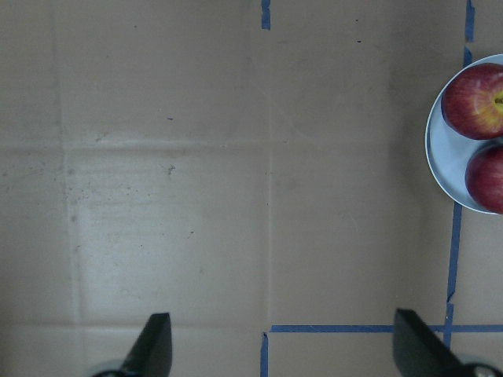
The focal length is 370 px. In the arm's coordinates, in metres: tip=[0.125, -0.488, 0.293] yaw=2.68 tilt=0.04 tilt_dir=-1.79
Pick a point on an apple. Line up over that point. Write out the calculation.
Apple: pixel (472, 97)
Where the gripper would land: (267, 219)
Error right in the picture ≈ 0.204 m
Error up in the picture ≈ 0.132 m
Picture right, in the arm's axes = (cos(yaw), sin(yaw)) = (cos(2.68), sin(2.68)) = (-0.895, 0.445)
Picture up, in the arm's axes = (-sin(yaw), cos(yaw)) = (-0.445, -0.895)
Move = error right × picture right + error up × picture up = 0.204 × (-0.895, 0.445) + 0.132 × (-0.445, -0.895) = (-0.241, -0.027) m
New position = tip + move = (0.125, -0.488) + (-0.241, -0.027) = (-0.116, -0.515) m
Distance to move = √((-0.241)² + (-0.027)²) = 0.243 m
Already lined up (within 0.02 m)? 0.243 ≥ 0.02, so no
